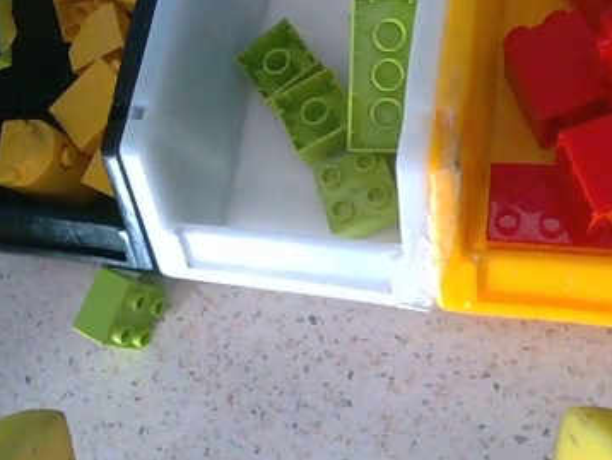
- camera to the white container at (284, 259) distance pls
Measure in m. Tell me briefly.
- Close to 0.268m.
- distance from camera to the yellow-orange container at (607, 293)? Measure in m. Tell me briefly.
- Roughly 0.226m.
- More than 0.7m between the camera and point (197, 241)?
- no
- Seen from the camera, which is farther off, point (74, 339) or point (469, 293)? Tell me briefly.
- Point (74, 339), it's more distant.
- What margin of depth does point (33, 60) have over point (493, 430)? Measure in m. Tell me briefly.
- 0.094m behind.
